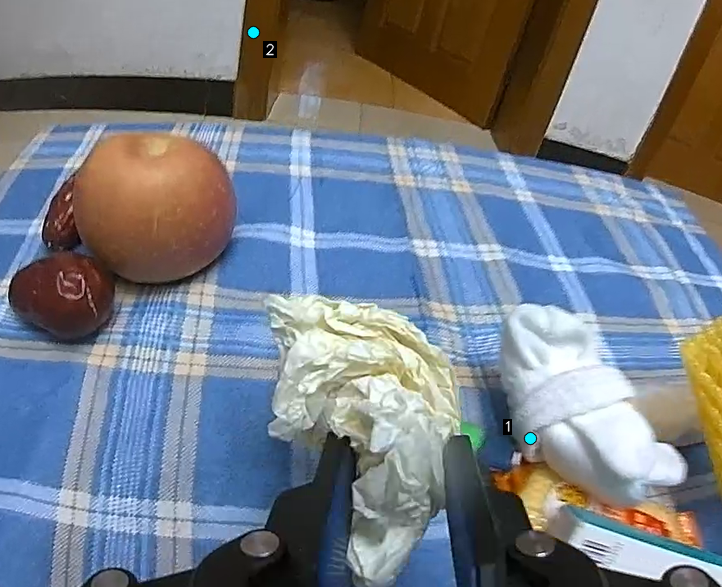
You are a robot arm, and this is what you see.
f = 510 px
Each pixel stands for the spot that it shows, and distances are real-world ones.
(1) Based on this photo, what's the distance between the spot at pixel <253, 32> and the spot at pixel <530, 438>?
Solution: A string stretched from the spot at pixel <253, 32> to the spot at pixel <530, 438> would measure 144.8 cm.
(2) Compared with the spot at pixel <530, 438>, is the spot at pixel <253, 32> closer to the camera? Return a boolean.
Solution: false
